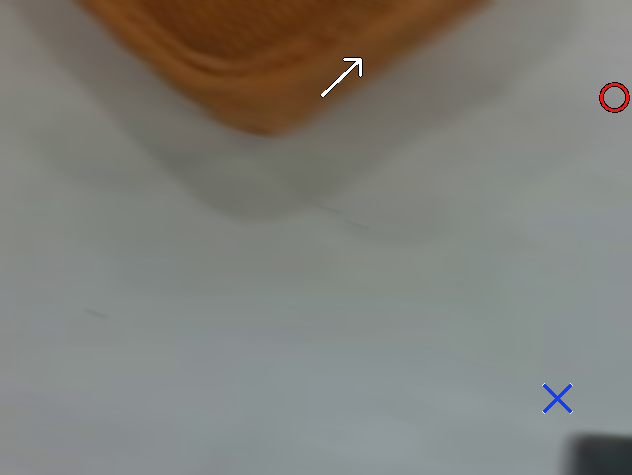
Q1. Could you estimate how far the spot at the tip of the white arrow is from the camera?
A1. 0.442 meters

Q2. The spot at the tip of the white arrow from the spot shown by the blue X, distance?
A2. 0.149 meters

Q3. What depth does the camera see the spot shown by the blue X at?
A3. 0.440 meters

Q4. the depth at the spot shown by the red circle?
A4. 0.499 meters

